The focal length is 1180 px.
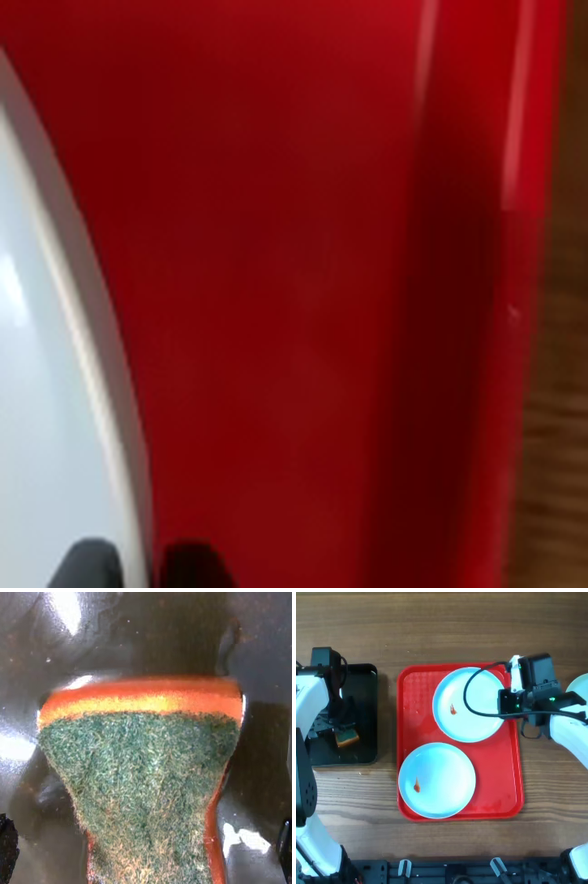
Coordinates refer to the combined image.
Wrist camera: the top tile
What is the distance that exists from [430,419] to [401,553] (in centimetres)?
1.8

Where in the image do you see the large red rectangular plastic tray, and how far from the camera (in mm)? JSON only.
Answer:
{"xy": [448, 59], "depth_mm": 162}

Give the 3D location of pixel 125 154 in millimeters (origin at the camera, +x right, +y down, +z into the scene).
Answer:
(-24, -20, 164)

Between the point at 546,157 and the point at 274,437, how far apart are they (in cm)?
5.1

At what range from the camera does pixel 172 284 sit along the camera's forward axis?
164 millimetres

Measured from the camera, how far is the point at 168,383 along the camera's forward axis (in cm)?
16.4

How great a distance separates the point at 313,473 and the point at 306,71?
0.180 feet

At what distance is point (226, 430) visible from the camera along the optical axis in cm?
16.4

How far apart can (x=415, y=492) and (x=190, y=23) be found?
7.0 cm

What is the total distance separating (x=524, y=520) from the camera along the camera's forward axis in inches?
6.46

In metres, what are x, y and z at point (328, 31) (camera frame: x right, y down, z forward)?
(0.004, -0.037, 0.163)

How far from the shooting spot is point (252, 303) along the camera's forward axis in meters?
0.163

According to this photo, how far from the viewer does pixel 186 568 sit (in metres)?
0.087

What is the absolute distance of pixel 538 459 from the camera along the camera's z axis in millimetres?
164

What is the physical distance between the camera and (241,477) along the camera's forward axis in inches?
6.45
